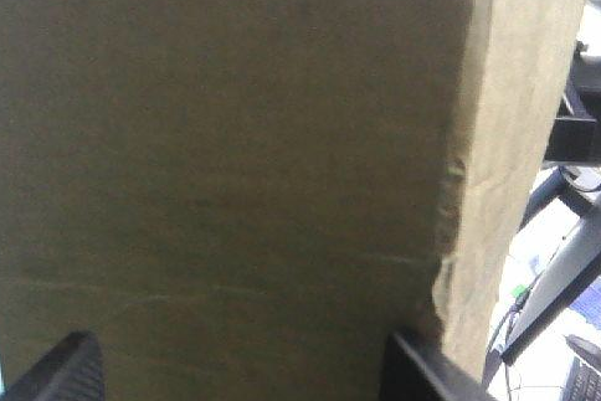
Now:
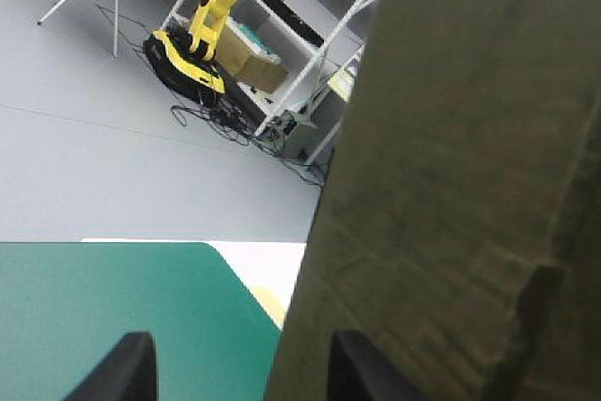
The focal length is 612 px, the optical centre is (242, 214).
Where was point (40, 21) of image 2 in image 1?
out of view
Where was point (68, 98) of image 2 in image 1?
hidden
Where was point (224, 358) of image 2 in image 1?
hidden
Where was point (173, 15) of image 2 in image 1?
out of view
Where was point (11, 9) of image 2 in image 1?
out of view
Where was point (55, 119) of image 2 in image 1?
hidden
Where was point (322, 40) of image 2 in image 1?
out of view
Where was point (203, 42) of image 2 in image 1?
out of view
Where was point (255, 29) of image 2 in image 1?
out of view
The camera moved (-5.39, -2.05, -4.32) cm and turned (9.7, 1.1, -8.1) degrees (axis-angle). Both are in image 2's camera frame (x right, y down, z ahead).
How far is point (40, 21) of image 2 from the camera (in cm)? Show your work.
Same point in image 1: out of view, so can't triangulate
Depth ≈ 364.5 cm
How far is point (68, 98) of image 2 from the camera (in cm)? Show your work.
Same point in image 1: hidden, so can't triangulate
Depth ≈ 317.4 cm
